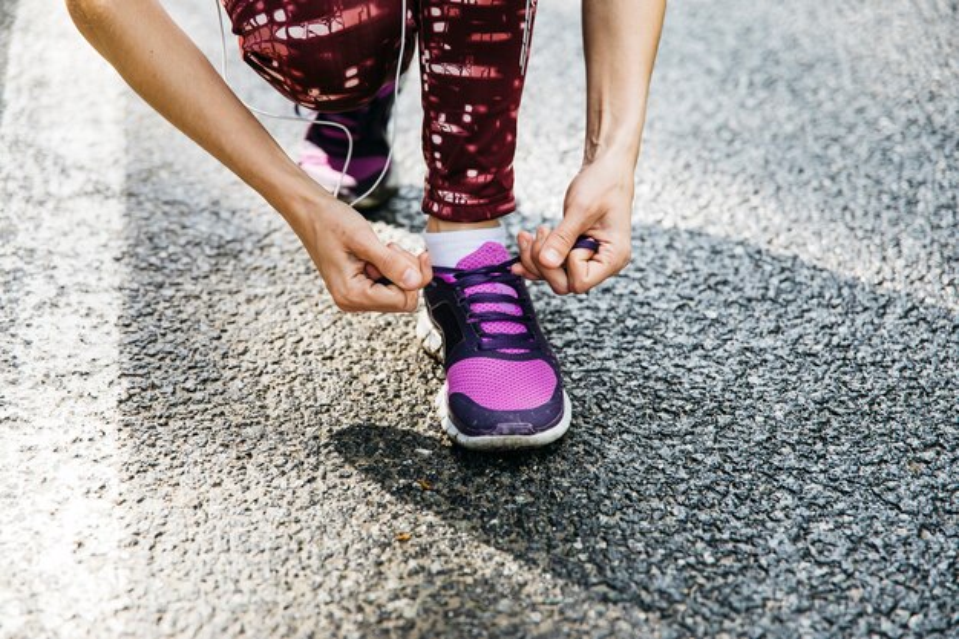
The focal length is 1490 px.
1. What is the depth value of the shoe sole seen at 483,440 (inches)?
About 45.7 inches
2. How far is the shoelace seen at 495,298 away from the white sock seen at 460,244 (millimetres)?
About 54 millimetres
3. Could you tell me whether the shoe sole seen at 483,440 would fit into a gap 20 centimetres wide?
Yes
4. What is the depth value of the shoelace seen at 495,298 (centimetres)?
About 123.0 centimetres
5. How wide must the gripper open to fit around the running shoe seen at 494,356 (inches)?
About 3.4 inches
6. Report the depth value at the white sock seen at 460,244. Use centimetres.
About 123.6 centimetres
